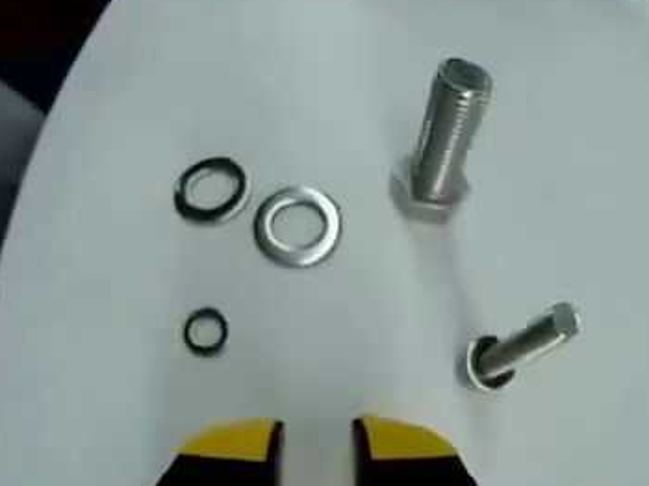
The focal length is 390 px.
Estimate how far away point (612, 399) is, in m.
0.118
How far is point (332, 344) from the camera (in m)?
0.140
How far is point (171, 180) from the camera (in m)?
0.180
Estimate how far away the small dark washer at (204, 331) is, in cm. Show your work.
Physical size ~ 1.9 cm
Opposite edges: (204, 306), (204, 355)
Apparent size = 355 - 306 = 49 px
Distance = focal length * physical size / apparent size = 390 * 1.9 / 49 = 15.1 cm
